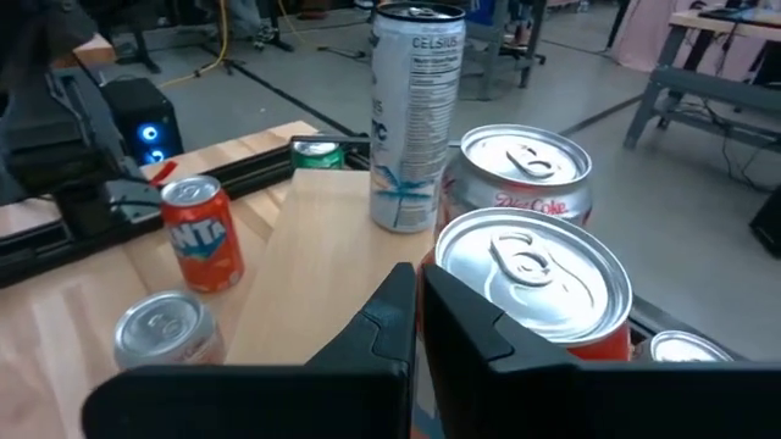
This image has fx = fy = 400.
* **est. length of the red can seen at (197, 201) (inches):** 4.9
